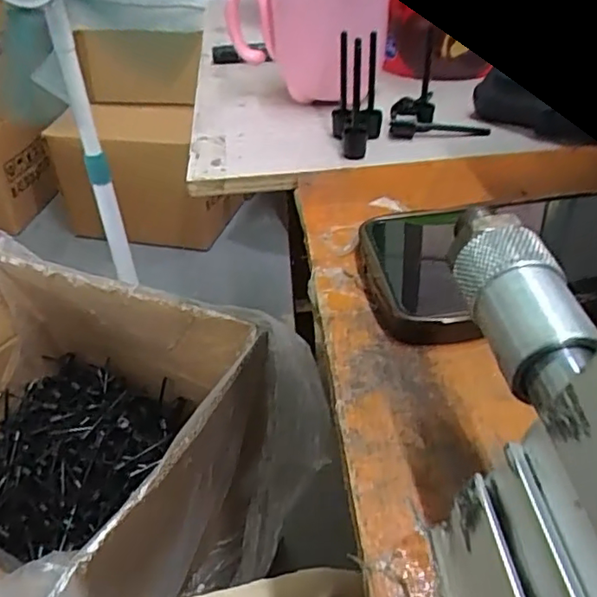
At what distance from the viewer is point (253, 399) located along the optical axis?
650 mm

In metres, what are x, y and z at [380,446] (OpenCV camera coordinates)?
(0.026, 0.048, 0.194)

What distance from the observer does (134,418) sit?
2.669 ft

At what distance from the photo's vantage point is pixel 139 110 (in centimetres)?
157.3

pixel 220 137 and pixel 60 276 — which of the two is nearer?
pixel 220 137

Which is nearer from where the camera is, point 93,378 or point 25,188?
point 93,378

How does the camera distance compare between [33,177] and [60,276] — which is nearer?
[60,276]

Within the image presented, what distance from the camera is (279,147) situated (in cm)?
40.9

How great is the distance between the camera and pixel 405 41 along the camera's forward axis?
18.63 inches

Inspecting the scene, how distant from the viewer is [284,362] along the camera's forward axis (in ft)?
2.127

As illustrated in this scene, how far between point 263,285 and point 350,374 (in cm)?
131.4

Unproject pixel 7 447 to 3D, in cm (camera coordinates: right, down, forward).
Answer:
(-43.8, 22.5, 90.4)

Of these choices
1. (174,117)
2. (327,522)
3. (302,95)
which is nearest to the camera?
(302,95)

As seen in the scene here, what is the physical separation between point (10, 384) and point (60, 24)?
0.550 m

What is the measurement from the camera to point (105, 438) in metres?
0.804

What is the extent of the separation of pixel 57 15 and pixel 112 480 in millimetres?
669

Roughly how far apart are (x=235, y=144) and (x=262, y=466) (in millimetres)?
341

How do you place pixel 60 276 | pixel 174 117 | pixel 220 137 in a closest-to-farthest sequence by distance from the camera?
pixel 220 137 → pixel 60 276 → pixel 174 117

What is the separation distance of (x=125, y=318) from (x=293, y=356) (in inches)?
9.51

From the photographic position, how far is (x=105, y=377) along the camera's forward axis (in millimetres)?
877

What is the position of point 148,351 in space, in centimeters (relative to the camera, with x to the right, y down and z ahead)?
(-20.3, 7.2, 81.3)

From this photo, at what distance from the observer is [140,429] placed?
2.694 feet

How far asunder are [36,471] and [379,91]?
26.83 inches
